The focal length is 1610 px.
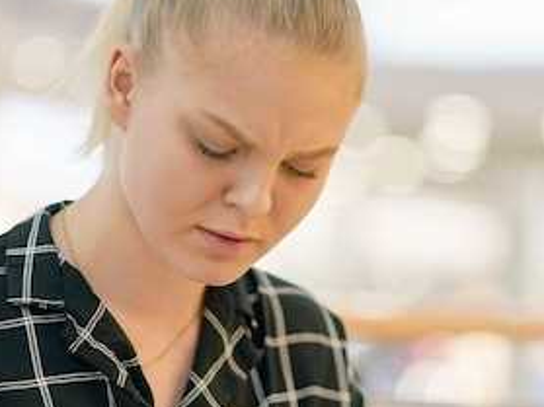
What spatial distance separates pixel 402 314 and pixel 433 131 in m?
9.90

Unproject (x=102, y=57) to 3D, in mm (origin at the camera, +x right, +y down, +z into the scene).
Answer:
(-143, -123, 1359)

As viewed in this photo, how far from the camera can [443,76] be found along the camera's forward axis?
38.5ft

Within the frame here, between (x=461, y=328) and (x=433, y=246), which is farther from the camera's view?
(x=433, y=246)

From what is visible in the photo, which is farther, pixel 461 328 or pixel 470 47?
pixel 470 47

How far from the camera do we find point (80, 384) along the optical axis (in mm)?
1287

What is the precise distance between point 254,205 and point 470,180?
13.3m

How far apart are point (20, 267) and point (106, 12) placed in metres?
0.23

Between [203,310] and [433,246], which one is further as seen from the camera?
[433,246]

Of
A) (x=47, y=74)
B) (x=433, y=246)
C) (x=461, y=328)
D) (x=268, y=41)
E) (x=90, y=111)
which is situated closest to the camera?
(x=268, y=41)

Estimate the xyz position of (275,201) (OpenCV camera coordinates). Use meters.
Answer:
(0.00, 0.00, 1.25)

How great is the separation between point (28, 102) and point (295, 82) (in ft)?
34.7

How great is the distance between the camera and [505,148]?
44.9ft

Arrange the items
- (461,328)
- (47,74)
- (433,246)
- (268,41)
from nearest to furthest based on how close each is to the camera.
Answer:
(268,41)
(461,328)
(47,74)
(433,246)

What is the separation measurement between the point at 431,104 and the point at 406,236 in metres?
2.16

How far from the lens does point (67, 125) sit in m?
11.7

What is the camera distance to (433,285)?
14.3 meters

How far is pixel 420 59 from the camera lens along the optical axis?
1162 centimetres

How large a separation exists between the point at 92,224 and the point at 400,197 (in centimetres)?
1310

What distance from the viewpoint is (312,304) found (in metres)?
1.50

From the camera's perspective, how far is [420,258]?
1424 cm

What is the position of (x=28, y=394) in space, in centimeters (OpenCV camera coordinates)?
(-19, 15, 127)

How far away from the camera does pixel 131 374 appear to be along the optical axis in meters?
1.30
